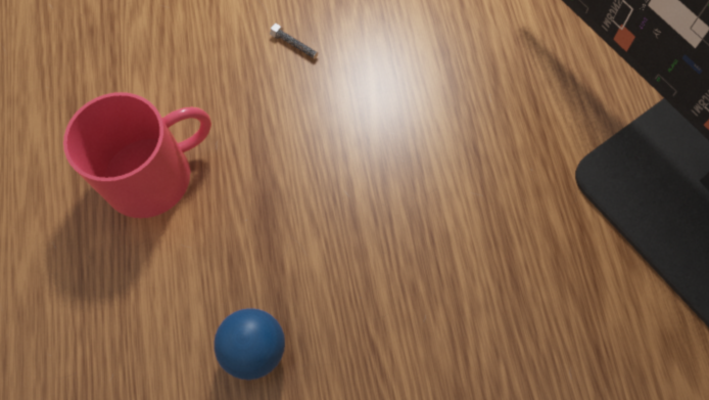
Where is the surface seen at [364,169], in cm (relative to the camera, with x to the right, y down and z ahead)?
(0.9, -2.9, 64.0)

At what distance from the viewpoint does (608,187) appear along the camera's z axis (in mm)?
613

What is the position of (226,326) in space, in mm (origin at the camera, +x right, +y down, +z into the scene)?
(-103, 101, 534)

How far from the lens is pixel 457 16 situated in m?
0.703

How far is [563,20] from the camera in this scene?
69.7 centimetres

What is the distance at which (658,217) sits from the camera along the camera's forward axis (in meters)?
0.600

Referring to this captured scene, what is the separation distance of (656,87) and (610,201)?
0.107 meters

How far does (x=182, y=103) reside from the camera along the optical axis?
2.214 feet

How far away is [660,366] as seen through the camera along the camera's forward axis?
1.834 feet

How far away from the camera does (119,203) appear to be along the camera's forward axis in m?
0.596

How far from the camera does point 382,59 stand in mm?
686

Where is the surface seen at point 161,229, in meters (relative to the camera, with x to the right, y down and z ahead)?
(-0.179, 0.028, 0.624)

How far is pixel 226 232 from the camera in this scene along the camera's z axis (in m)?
0.620

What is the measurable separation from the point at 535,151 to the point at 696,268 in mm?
176

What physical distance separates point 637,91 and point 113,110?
1.646 feet
